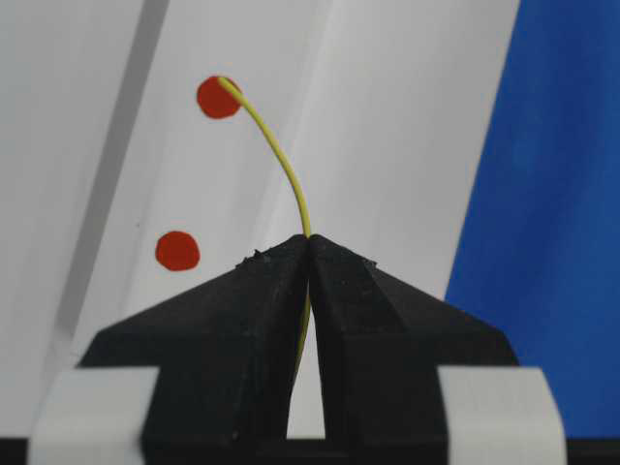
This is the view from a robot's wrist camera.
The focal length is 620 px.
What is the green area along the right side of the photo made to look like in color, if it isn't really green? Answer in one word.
Blue
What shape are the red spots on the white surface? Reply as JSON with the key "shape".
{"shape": "round"}
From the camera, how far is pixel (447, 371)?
Depth: 0.071 metres.
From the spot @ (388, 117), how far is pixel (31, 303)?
Somewhere around 0.168 metres.
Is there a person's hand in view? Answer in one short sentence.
No, there is no hand in view.
